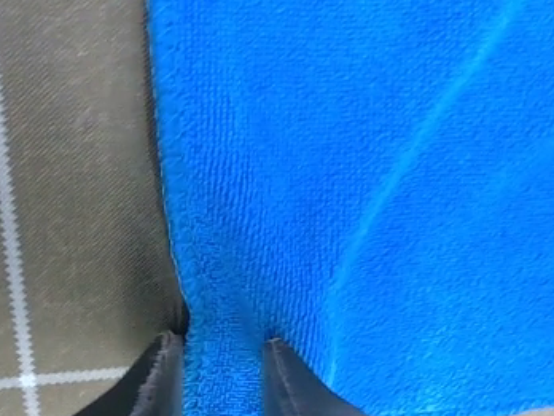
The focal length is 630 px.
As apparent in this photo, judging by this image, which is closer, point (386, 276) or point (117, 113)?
point (117, 113)

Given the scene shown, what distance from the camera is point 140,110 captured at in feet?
0.433

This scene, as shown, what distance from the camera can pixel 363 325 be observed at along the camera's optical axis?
6.28 inches

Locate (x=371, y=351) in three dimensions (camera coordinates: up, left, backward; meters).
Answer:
(-0.037, -0.025, -0.162)

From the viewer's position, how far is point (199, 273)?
5.56 inches

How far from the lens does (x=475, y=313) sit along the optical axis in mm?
168

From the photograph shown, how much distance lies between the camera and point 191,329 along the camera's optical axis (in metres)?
0.144

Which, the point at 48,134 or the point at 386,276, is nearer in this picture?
the point at 48,134

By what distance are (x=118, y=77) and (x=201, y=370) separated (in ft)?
0.228

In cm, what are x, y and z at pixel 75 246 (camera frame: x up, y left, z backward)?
(-0.8, 4.5, -13.6)

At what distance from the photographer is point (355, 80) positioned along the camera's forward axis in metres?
0.141

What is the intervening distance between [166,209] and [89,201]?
0.017 m

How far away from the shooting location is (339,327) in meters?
0.157

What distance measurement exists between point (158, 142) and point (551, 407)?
138mm

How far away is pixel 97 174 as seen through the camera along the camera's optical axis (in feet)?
0.436

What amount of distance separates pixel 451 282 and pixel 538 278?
2.6 cm

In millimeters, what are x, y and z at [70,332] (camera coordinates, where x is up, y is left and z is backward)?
(-29, 48, -141)

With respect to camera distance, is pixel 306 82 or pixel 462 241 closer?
pixel 306 82

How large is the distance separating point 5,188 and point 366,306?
0.090 m

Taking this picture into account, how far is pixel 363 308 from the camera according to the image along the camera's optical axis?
0.158 meters
